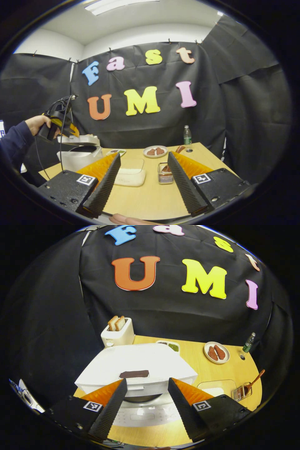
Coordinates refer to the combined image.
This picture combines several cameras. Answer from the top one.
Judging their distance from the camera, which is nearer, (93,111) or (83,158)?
(83,158)

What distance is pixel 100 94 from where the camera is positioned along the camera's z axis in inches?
39.91

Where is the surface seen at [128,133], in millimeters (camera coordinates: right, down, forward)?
(-223, 249, 1003)

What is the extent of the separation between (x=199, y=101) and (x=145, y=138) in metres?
0.692

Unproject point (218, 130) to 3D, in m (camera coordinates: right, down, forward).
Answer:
(0.735, 0.209, 0.870)

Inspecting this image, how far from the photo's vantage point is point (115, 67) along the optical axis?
1.026 meters

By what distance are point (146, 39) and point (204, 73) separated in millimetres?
975

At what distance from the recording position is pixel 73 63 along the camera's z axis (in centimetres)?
92.2

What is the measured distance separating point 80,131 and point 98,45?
171.3 centimetres

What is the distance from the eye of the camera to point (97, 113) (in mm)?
997

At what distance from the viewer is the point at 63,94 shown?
883 millimetres

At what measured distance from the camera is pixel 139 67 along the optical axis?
3.352 ft

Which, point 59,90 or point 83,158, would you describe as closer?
point 83,158

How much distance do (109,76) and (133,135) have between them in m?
0.797

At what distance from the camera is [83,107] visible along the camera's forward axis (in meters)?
0.964

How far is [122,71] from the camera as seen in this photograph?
3.384ft

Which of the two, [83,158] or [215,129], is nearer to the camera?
[83,158]

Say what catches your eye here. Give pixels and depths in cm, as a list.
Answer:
- holder (165, 177): 33.7 cm
